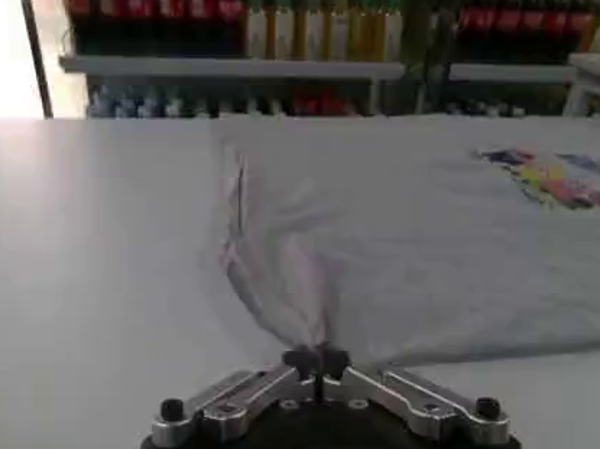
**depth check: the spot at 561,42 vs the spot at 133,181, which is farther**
spot at 561,42

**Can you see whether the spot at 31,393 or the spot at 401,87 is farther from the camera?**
spot at 401,87

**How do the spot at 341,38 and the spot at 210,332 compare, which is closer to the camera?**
spot at 210,332

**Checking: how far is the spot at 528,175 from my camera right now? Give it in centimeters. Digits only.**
46.2

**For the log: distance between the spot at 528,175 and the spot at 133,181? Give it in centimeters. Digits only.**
36.3

